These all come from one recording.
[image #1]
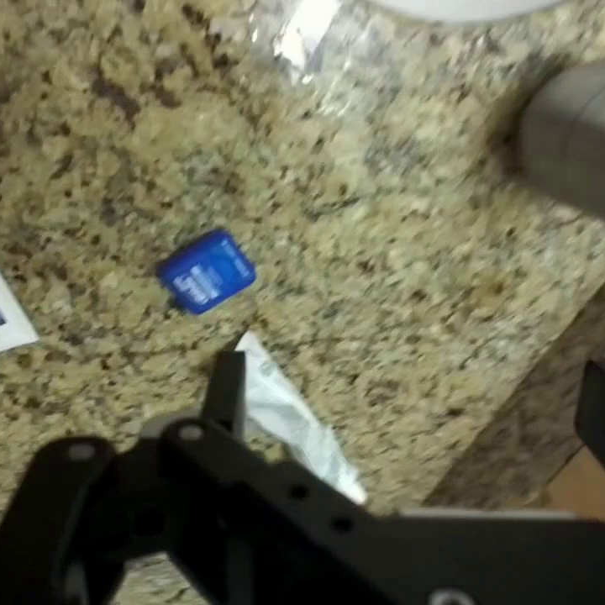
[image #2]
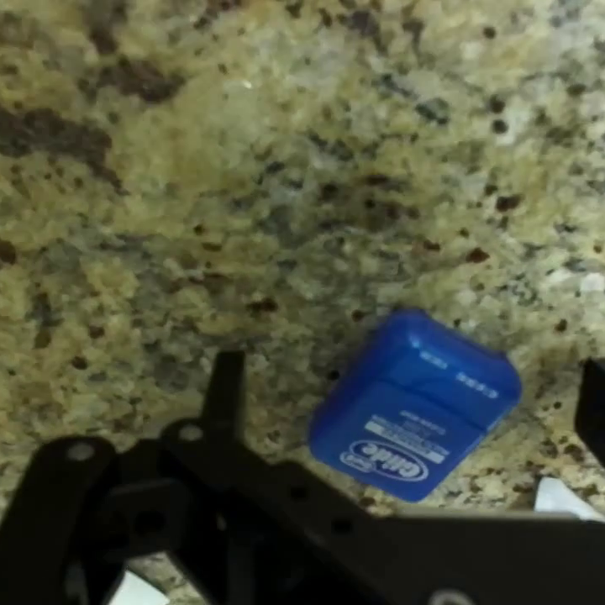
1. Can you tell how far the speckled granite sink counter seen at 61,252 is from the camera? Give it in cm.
15.9
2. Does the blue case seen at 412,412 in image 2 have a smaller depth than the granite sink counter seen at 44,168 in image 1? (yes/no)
Yes
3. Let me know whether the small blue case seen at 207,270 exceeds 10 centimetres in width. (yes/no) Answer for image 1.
No
